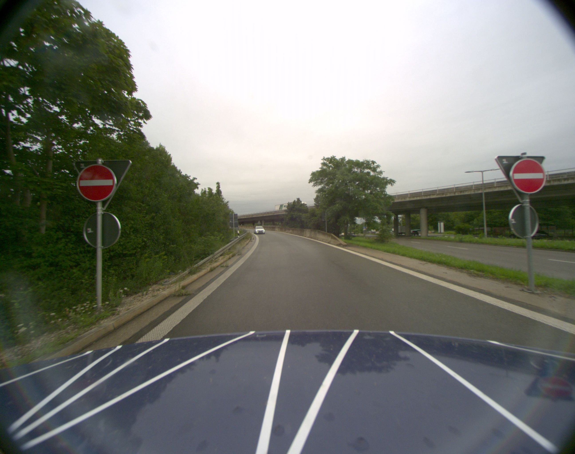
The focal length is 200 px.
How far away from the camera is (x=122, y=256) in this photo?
18.8ft

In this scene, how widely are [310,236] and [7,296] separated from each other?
22.4m

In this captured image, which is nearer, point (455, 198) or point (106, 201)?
point (106, 201)

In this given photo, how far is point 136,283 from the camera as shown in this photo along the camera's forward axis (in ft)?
18.2

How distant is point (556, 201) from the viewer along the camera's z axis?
36122 millimetres

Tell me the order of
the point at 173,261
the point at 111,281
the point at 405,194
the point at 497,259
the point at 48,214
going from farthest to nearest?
the point at 405,194 > the point at 497,259 > the point at 173,261 > the point at 111,281 > the point at 48,214

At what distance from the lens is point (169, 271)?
7733 mm

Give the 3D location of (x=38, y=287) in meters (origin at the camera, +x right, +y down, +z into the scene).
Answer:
(-4.51, 1.05, 3.64)

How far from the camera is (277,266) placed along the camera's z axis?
889 cm

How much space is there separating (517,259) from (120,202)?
18.4 meters

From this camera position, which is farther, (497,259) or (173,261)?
(497,259)

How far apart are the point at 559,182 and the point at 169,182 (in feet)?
136

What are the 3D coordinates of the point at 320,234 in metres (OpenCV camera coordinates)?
(3.28, 0.57, 20.54)

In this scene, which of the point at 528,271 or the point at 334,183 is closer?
the point at 528,271

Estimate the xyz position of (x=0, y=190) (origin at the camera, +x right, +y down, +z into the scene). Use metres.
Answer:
(-4.58, -0.61, 3.21)

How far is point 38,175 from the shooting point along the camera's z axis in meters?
4.83

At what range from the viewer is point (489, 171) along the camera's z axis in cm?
2350

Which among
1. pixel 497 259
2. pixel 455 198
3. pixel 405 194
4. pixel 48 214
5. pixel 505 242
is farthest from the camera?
pixel 405 194

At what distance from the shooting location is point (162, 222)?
303 inches

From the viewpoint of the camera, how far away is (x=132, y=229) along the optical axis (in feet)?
19.7

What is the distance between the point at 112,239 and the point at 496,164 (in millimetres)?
8339

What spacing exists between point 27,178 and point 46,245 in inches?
54.8

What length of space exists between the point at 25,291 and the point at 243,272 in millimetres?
5138
